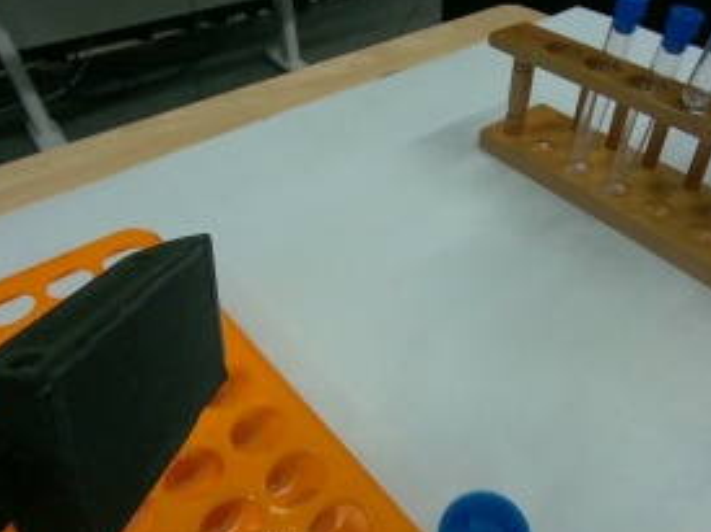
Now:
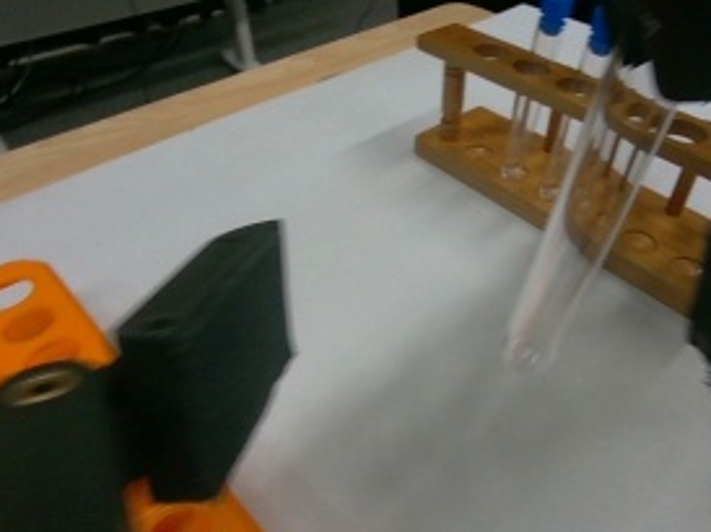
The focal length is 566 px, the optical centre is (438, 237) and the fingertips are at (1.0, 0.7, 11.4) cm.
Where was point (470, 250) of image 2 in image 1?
[535, 240]
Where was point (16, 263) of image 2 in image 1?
[129, 231]
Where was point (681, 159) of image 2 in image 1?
out of view
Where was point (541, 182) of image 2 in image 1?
[604, 177]
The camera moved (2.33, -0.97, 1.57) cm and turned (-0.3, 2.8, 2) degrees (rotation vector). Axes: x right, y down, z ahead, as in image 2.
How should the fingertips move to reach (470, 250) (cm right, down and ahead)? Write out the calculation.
Same point in image 1: (535, 240)
Lens distortion: small
With the camera's turn undone = (535, 240) rotated by (0.3, -2.8, -2) degrees = (507, 234)
Disparity in x = 507 - 470 = 37 px
Pixels from centre = 507 - 438 = 69 px
Depth = (focal length * move right - pixels from centre * move ahead) / disparity = (566 * 2.33 - 69 * 1.57) / 37 = (1318.78 - 108.33) / 37 = 1210.45 / 37 = 32.7 cm
Right of the camera = (x - centre x) * depth / focal length = (470 - 438) * 32.7 / 566 = 1.8 cm
Down from the camera = (y - centre y) * depth / focal length = (250 - 237) * 32.7 / 566 = 0.8 cm
Offset = (right, down, depth) - fingertips = (1.8, 0.8, 32.7) - (1.0, 0.7, 11.4) = (0.8, 0.1, 21.3) cm
Between the fingers? no
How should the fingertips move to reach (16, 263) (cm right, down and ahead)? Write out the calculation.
Same point in image 1: (129, 231)
Lens distortion: small
With the camera's turn undone = (129, 231) rotated by (0.3, -2.8, -2) degrees = (92, 239)
Disparity in x = 92 - 16 = 76 px
Pixels from centre = 92 - 438 = -346 px
Depth = (focal length * move right - pixels from centre * move ahead) / disparity = (566 * 2.33 - (-346) * 1.57) / 76 = (1318.78 - (-543.22)) / 76 = 1862 / 76 = 24.5 cm
Right of the camera ~ -18.5 cm
Down from the camera ~ 1.1 cm
Offset = (right, down, depth) - fingertips = (-18.5, 1.1, 24.5) - (1.0, 0.7, 11.4) = (-19.5, 0.4, 13.1) cm
Between the fingers? no
